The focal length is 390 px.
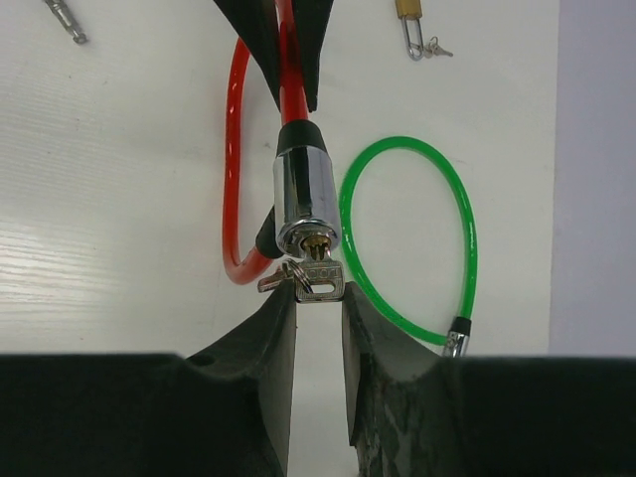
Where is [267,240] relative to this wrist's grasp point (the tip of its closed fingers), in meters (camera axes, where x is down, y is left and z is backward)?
(-0.019, 0.024, -0.029)

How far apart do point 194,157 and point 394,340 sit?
278 millimetres

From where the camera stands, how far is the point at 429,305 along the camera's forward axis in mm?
432

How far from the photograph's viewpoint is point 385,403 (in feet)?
0.21

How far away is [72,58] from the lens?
284 mm

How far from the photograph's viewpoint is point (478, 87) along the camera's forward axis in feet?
1.61

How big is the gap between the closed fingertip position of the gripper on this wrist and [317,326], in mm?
224

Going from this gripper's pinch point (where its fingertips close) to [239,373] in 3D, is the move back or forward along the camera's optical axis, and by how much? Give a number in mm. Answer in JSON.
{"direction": "back", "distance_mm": 85}

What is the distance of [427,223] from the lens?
0.44m

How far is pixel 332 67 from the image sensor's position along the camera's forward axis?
39.0 cm

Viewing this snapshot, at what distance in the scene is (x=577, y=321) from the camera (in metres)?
0.50

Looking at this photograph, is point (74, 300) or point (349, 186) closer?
point (74, 300)

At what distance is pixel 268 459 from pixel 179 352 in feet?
0.79

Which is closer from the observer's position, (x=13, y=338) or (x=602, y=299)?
(x=13, y=338)

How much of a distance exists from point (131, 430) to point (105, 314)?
0.29 meters

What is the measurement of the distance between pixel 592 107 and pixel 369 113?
1.115ft

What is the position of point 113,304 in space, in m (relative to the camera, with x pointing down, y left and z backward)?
(0.046, 0.155, -0.287)

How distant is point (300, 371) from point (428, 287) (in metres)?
0.17

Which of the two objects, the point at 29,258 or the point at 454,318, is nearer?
the point at 29,258

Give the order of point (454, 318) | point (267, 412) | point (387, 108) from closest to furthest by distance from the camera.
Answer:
point (267, 412) < point (387, 108) < point (454, 318)

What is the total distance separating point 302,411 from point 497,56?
1.644 feet

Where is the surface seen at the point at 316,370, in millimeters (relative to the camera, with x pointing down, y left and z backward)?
(118, 5, -362)

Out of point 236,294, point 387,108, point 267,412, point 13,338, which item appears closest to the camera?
point 267,412

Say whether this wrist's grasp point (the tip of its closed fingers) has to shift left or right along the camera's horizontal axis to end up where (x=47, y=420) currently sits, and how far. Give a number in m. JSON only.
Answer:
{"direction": "left", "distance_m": 0.022}

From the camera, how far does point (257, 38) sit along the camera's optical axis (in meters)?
0.18

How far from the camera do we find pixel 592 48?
20.94 inches

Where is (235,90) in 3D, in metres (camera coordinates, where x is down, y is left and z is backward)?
(-0.131, 0.074, -0.333)
